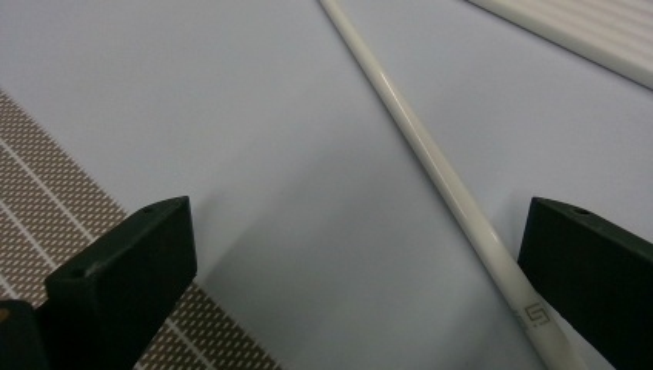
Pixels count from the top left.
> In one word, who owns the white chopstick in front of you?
Unknown
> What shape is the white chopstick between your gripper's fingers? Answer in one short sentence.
It is long, thin and straight, like a slender rod.
> What is the depth value of the single white chopstick located at (430, 162)? Tell me briefly.
It's about 4.4 in away.
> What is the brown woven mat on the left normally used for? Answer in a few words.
Protecting a table under dishes
